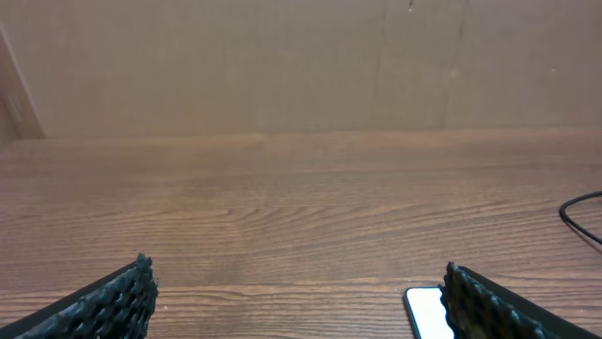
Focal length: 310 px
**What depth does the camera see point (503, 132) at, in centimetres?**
About 60.5 centimetres.

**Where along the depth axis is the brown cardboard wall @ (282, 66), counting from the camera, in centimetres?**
About 57.0 centimetres.

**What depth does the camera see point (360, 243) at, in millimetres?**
About 347 millimetres.

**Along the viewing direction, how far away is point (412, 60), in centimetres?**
About 57.1 centimetres.

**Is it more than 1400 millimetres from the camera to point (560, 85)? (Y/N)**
N.

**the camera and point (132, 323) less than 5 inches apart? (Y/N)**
Y.

